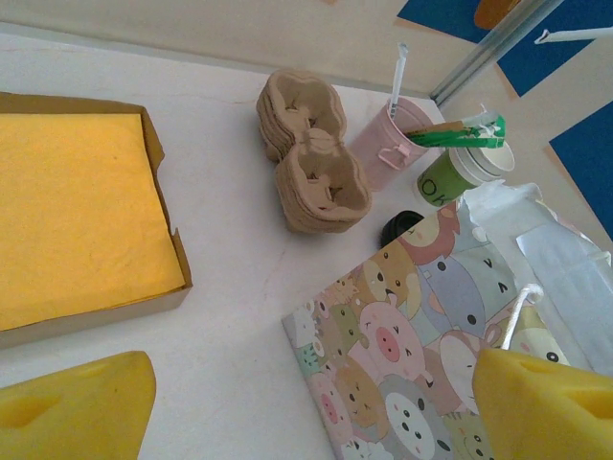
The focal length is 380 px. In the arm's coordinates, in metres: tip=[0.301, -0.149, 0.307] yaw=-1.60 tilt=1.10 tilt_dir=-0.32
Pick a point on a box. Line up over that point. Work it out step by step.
Box: pixel (11, 103)
Where the gripper would land: (141, 441)
Error right in the image: about -0.179 m
Error up in the image: about 0.260 m
Image right, in the arm's axes = (cos(yaw), sin(yaw)) = (cos(-1.60), sin(-1.60)) = (-0.029, -1.000)
Image up, in the arm's axes = (-sin(yaw), cos(yaw)) = (1.000, -0.029)
Move = error right * image right + error up * image up = -0.179 * (-0.029, -1.000) + 0.260 * (1.000, -0.029) = (0.265, 0.171) m
Target = tip + move = (0.301, -0.149) + (0.265, 0.171) = (0.566, 0.022) m
Distance to move = sqrt(0.265^2 + 0.171^2) = 0.315 m
Lined up to begin with (within 0.02 m)? 0.315 >= 0.02, so no
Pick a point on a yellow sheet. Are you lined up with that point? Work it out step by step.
Yellow sheet: pixel (86, 244)
Where the gripper would land: (141, 441)
Error right in the image: about -0.084 m
Error up in the image: about 0.152 m
Image right, in the arm's axes = (cos(yaw), sin(yaw)) = (cos(-1.60), sin(-1.60)) = (-0.029, -1.000)
Image up, in the arm's axes = (-sin(yaw), cos(yaw)) = (1.000, -0.029)
Move = error right * image right + error up * image up = -0.084 * (-0.029, -1.000) + 0.152 * (1.000, -0.029) = (0.154, 0.080) m
Target = tip + move = (0.301, -0.149) + (0.154, 0.080) = (0.455, -0.069) m
Distance to move = sqrt(0.154^2 + 0.080^2) = 0.174 m
Lined up (within 0.02 m)? 0.174 >= 0.02, so no
